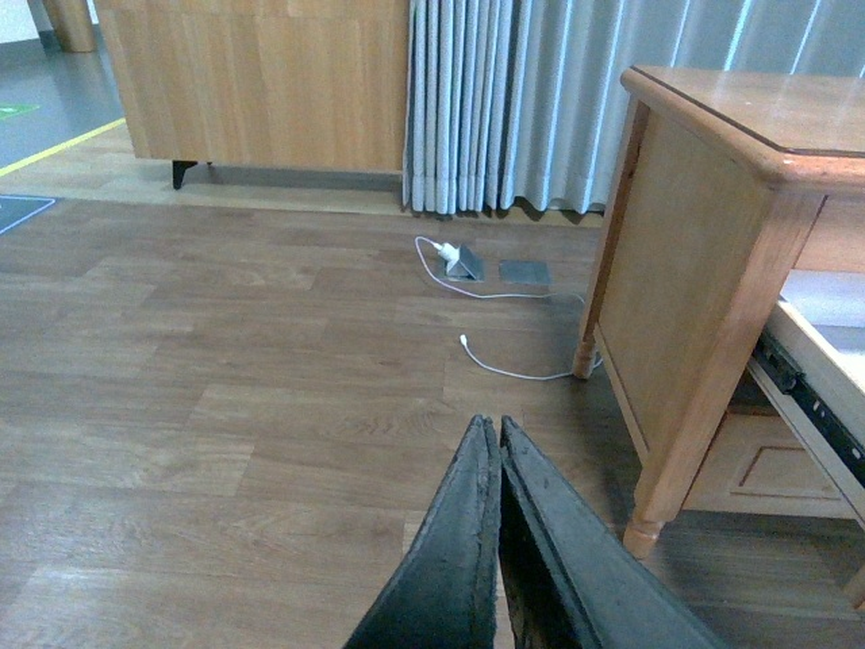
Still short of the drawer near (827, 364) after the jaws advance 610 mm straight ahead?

no

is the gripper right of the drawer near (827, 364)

no

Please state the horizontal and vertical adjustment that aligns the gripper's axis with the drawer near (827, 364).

283 mm right, then 151 mm down

